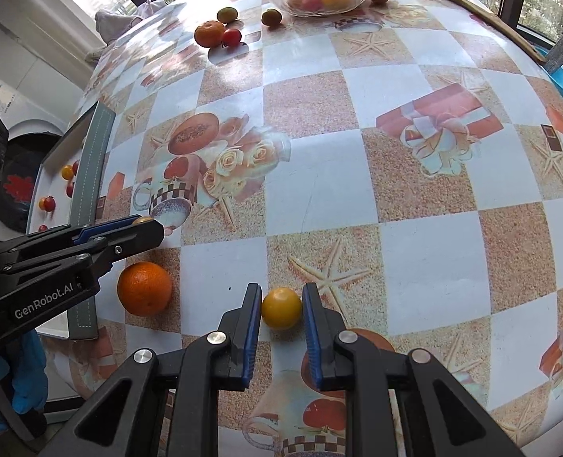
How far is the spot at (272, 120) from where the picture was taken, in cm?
Depth: 16.5 cm.

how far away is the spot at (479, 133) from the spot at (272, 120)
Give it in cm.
About 15.1 cm apart.

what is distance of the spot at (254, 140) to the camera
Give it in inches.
Close to 6.5 in.

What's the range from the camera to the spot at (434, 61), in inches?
It's roughly 5.5 in from the lens.

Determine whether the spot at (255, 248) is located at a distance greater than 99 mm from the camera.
yes

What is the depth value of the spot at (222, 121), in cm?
It's about 18.0 cm away.

